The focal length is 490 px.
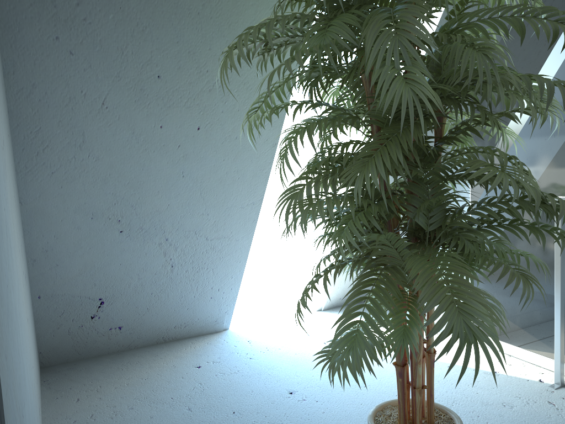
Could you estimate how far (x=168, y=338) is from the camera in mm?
3019

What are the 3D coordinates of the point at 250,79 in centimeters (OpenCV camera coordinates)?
(-13, -55, 205)

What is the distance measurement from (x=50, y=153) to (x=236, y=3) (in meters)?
0.92

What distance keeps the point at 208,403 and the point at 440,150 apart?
61.5 inches

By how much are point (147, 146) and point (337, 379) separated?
4.67ft

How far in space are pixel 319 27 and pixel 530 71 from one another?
1.58 metres

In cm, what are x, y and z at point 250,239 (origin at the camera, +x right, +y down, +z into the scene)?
(-18, 15, 272)

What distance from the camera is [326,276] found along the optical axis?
1.46 meters

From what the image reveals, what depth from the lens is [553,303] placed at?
7.67 feet

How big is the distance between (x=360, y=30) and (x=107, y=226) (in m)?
1.48

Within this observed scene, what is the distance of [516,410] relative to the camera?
6.65 ft

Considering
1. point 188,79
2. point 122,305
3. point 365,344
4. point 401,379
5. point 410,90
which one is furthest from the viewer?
point 122,305

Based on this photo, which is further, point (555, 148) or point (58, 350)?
point (58, 350)

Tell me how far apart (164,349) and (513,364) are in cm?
192

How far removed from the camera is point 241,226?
8.61ft

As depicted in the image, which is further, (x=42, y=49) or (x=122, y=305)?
(x=122, y=305)

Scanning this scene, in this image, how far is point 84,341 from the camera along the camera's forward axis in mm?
2725

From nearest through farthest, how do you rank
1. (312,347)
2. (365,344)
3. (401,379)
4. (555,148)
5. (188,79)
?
(365,344)
(401,379)
(188,79)
(555,148)
(312,347)

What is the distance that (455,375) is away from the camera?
2.38 meters

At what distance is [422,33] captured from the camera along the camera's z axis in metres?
1.04

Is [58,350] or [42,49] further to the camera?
[58,350]

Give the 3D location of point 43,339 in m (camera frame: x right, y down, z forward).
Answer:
(-1.26, 0.67, 2.58)

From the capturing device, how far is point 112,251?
7.79ft
